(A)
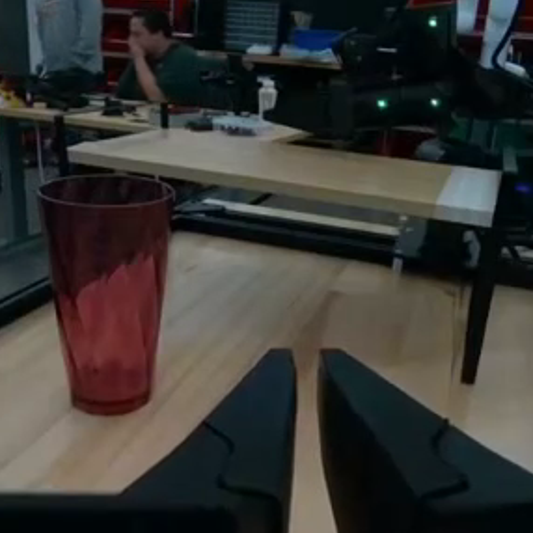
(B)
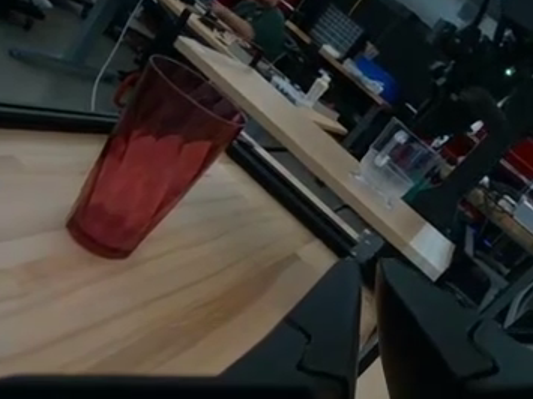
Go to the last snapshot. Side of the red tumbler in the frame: left.
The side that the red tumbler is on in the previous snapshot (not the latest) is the left.
